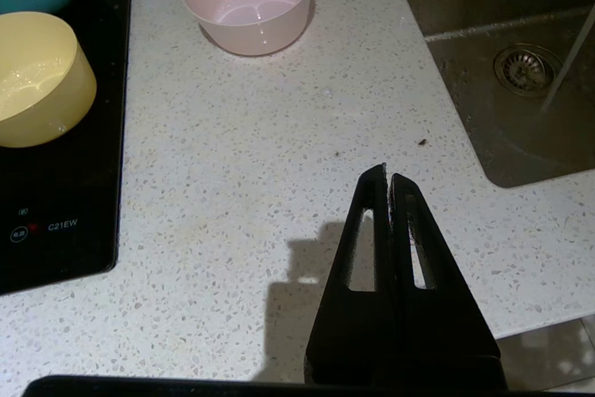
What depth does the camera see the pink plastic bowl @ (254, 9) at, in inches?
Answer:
roughly 15.8 inches
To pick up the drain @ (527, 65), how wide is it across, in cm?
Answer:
roughly 10.3 centimetres
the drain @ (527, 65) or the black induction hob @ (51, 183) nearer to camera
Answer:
the black induction hob
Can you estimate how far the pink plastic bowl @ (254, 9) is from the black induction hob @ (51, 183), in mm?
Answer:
roughly 259 millimetres
